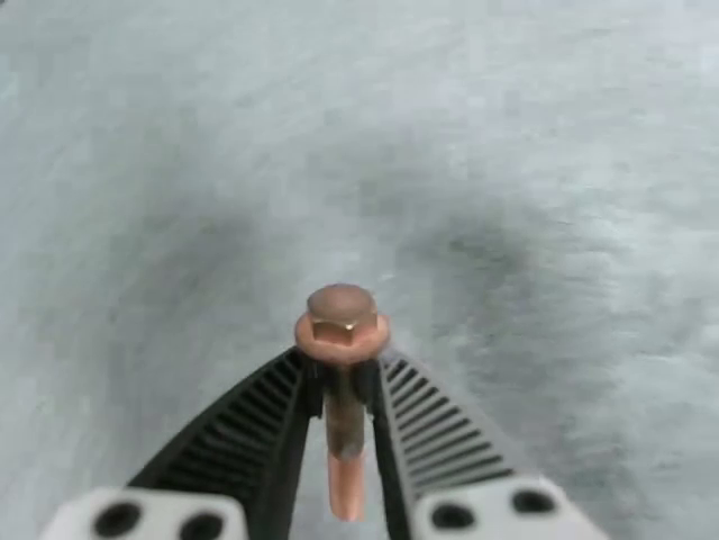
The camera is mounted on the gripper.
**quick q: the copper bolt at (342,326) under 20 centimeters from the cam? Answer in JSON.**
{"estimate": true}

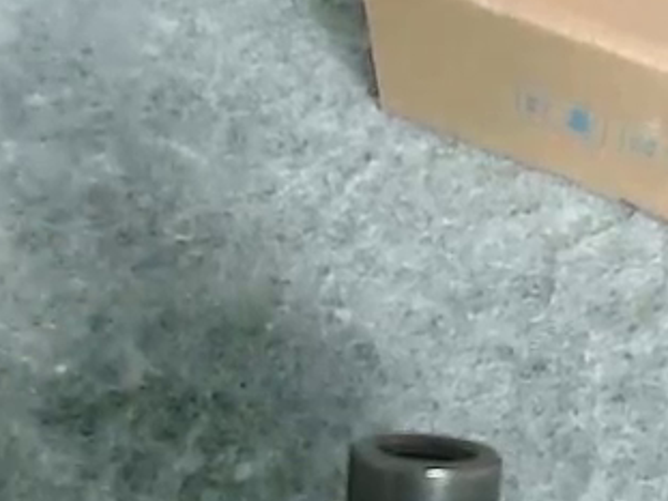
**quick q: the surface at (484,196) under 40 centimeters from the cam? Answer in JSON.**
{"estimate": true}

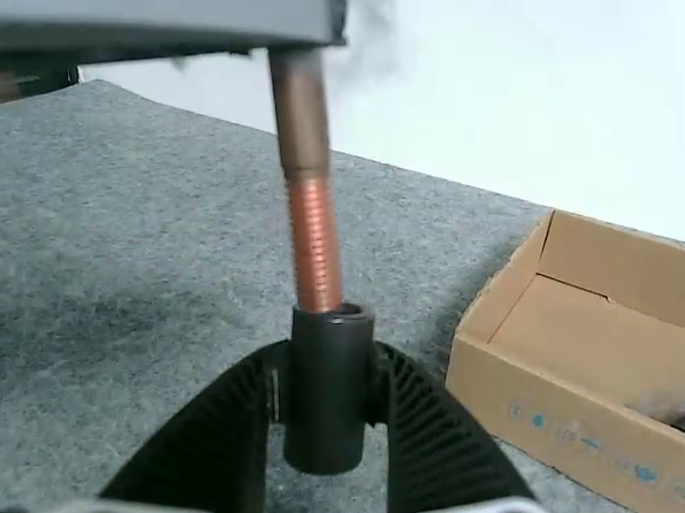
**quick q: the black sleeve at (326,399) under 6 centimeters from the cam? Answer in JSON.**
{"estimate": false}

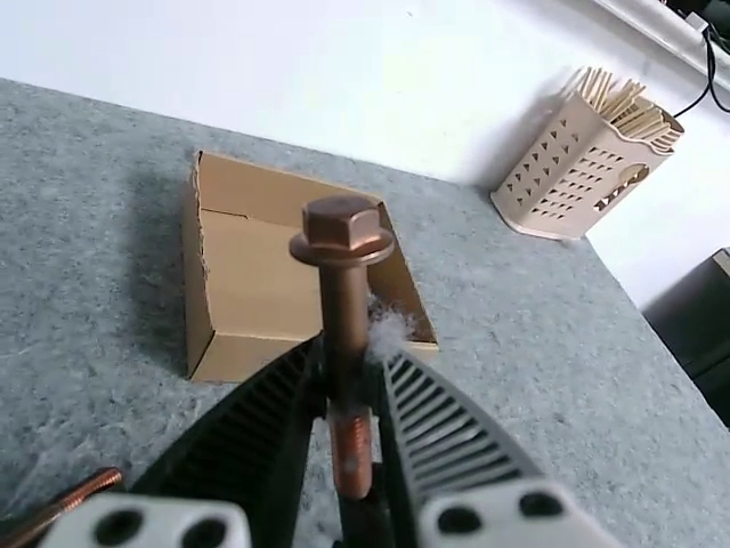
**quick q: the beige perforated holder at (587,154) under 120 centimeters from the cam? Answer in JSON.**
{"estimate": true}

